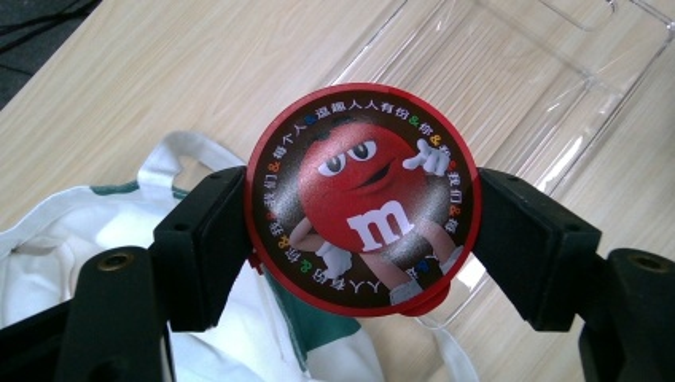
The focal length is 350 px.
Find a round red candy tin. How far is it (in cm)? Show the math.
Location: (363, 187)
Edges: (245, 199), (479, 199)
Size in pixels = 479 − 245 = 234 px
True size ≈ 6.4 cm
Depth = focal length × true size ÷ size in pixels = 350 × 6.4 ÷ 234 = 9.6 cm
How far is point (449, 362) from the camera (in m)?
0.260
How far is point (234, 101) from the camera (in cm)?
31.9
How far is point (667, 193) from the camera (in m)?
0.286
